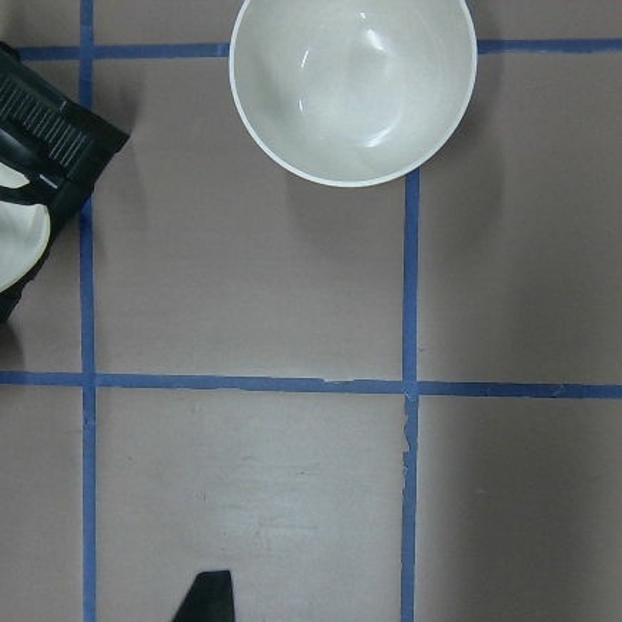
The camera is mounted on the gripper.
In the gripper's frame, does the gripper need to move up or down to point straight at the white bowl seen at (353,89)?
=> Move up.
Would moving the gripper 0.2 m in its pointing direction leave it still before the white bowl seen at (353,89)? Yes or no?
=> Yes
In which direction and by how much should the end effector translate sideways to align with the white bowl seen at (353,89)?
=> Best guess: 0.034 m left.
